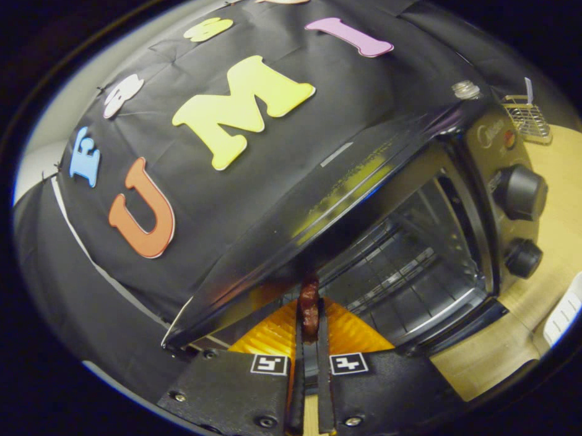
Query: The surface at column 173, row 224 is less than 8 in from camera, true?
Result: No
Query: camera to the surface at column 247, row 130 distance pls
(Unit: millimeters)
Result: 447 mm
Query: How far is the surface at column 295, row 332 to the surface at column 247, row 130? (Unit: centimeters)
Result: 48.9 cm
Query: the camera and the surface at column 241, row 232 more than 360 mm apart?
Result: Yes
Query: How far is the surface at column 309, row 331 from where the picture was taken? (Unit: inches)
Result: 3.9 in
